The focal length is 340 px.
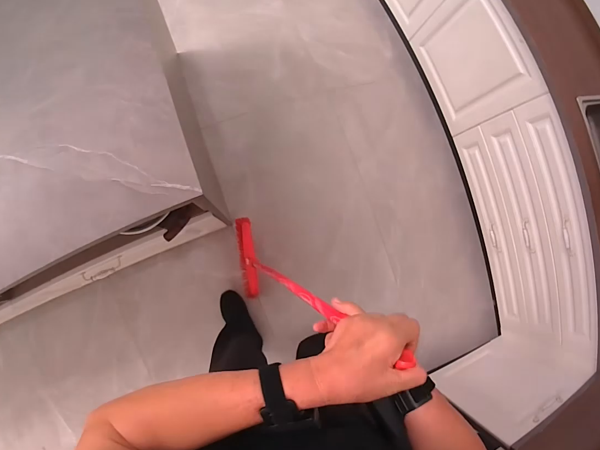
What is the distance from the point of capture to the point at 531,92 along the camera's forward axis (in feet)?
3.05

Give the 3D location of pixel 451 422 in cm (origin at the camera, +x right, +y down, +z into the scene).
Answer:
(21.2, 26.1, 37.0)

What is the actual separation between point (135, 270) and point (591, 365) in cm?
192.4

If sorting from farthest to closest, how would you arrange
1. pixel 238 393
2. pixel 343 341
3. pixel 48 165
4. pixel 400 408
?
pixel 48 165, pixel 400 408, pixel 343 341, pixel 238 393

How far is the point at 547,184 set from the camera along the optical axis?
3.209ft

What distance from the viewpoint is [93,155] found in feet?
1.58

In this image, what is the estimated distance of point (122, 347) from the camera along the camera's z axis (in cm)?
125.9

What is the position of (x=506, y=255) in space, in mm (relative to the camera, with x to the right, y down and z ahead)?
(930, 108, 1319)

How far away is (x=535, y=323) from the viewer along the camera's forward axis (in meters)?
1.17

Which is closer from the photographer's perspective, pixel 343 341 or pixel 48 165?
pixel 343 341

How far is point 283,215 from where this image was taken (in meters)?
1.41

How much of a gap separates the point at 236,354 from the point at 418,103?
4.662 ft

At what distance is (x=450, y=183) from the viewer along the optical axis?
156.6 centimetres

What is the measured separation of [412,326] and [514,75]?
1113mm

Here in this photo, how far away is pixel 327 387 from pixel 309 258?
1.11m

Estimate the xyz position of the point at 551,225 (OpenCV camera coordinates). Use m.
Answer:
(0.942, -0.032, 1.014)

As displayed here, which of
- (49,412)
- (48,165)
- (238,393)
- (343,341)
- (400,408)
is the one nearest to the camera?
(238,393)

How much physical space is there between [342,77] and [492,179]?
83.1cm

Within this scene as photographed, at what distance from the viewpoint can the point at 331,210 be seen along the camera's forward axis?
145.2 centimetres

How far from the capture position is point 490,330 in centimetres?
153.0

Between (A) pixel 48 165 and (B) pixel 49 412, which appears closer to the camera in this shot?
(A) pixel 48 165

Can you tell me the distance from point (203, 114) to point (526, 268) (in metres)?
1.55

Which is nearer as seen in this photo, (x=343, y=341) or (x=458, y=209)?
(x=343, y=341)
